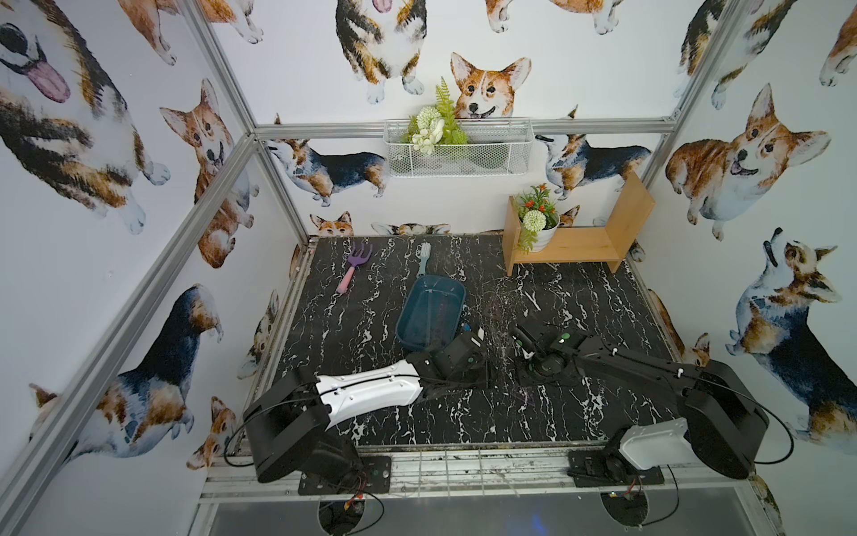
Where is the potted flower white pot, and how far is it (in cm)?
(538, 215), 96.1 cm
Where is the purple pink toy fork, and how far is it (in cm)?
(355, 259), 117.5 cm
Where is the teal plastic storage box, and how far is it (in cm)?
(431, 311), 102.9 cm
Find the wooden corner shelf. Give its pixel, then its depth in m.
(625, 216), 1.076 m
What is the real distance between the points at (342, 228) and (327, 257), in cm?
13.4
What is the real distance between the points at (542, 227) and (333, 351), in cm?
70.0
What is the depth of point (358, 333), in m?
0.99
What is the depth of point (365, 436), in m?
0.81
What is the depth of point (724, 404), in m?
0.48
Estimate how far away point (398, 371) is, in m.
0.57
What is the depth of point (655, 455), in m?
0.58
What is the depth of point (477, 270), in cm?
114.5
